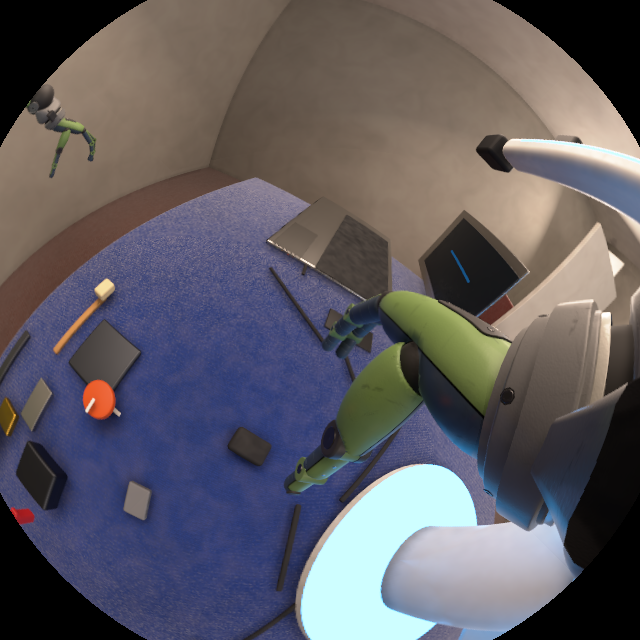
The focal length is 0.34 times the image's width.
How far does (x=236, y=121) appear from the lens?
1926mm

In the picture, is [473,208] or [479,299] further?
[473,208]

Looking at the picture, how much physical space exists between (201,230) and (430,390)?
0.740 meters

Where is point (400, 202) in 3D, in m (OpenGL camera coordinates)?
(0.988, 1.442, -2.301)

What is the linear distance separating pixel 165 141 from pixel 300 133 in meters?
1.602

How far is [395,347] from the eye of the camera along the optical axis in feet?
0.269

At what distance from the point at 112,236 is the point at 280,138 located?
2204 mm

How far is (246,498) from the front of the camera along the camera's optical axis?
27.4 centimetres

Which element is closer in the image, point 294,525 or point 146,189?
point 294,525

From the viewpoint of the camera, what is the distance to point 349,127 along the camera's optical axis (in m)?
1.817

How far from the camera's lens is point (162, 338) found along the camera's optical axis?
1.199 feet

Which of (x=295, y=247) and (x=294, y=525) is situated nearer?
(x=294, y=525)

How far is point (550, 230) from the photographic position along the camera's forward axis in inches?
65.03

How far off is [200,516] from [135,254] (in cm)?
61.8

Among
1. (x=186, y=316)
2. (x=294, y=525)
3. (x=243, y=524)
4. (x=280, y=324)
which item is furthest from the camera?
(x=280, y=324)

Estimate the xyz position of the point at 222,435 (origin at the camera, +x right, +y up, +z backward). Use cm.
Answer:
(-17.3, -20.5, -32.6)

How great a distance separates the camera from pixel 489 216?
198.8 centimetres

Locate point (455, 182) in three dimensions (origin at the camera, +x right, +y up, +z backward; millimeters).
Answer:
(1611, 1634, -1895)

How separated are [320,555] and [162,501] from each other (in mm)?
283

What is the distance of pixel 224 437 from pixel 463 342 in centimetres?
39.8

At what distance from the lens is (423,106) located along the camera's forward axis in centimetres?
139.1

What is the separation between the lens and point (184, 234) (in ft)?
1.795

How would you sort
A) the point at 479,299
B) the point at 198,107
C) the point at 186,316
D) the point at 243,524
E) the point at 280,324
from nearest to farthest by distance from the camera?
the point at 243,524 < the point at 186,316 < the point at 280,324 < the point at 479,299 < the point at 198,107
